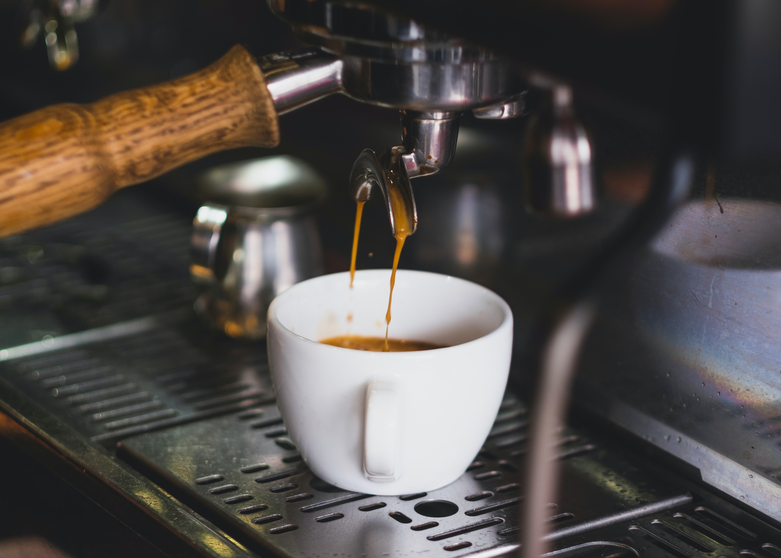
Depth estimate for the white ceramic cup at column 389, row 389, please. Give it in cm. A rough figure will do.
45 cm or so.
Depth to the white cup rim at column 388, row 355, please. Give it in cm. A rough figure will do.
45 cm from the camera.
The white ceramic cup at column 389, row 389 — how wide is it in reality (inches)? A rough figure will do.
Close to 3 in.
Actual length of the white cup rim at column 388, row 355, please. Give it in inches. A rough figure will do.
I make the white cup rim at column 388, row 355 about 3 in.
